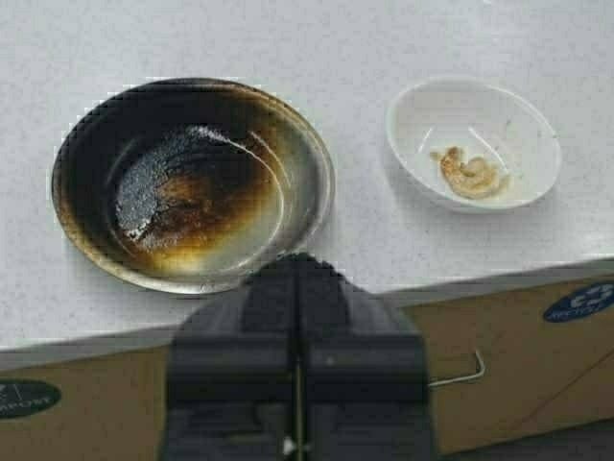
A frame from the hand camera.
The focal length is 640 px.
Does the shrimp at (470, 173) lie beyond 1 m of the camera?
No
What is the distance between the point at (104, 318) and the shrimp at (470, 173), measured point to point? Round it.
0.32 m
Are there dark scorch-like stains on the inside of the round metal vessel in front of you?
Yes, there are.
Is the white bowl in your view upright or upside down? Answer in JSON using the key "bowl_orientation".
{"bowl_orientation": "upright"}
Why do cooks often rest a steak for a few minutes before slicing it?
Resting helps the meat hold on to its juices when it is cut.
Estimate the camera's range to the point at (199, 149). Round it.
0.52 m
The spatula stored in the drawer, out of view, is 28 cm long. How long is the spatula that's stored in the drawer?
The spatula is 28 cm long.
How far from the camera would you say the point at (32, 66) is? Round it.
0.57 m
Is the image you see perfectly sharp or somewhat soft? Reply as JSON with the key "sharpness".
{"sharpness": "somewhat soft"}
